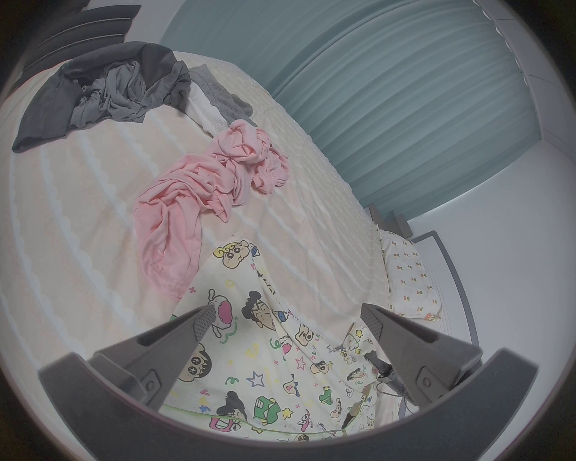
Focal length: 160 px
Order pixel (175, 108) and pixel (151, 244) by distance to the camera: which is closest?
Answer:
Pretty sure it's pixel (151, 244).
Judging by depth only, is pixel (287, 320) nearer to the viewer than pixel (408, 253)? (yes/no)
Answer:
Yes.
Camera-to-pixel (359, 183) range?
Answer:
Somewhere near 129.5 centimeters.
